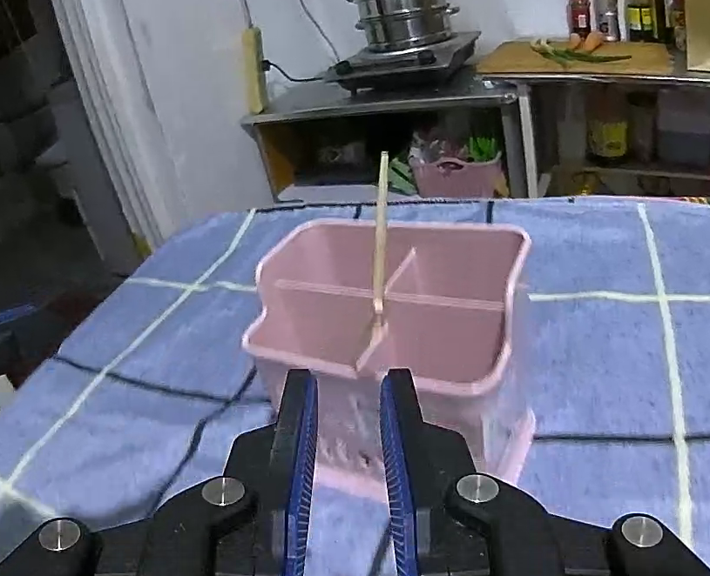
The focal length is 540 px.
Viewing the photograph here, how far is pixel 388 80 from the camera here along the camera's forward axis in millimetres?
1223

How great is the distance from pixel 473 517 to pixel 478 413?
0.17 metres

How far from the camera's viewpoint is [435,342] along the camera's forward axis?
284mm

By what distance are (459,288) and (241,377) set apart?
21.8 centimetres

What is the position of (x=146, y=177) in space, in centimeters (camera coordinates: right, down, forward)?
(-52.0, -27.3, 124.9)

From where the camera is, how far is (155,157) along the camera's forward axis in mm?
1233

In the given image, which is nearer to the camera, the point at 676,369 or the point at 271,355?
the point at 271,355

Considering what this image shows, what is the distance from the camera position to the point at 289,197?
5.094ft

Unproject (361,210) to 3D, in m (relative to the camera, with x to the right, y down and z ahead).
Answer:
(0.008, -0.092, 0.639)

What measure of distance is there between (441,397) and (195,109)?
4.019ft

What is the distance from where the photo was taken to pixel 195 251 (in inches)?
26.37

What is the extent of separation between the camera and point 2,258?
2.82 m

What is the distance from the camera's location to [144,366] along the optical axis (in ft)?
1.59

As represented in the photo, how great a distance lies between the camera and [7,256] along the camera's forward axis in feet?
9.33

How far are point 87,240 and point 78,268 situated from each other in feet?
0.98

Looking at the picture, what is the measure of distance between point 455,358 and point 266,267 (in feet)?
0.40

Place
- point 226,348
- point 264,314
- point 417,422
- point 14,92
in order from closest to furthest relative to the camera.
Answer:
1. point 417,422
2. point 264,314
3. point 226,348
4. point 14,92

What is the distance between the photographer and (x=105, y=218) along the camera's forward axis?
195.9cm

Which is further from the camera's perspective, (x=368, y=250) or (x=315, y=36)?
(x=315, y=36)

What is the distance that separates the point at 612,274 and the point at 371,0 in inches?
42.88

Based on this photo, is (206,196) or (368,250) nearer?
(368,250)

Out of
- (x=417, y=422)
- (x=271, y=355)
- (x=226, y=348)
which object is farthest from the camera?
(x=226, y=348)

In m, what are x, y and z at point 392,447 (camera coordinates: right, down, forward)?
(0.007, 0.029, 0.096)
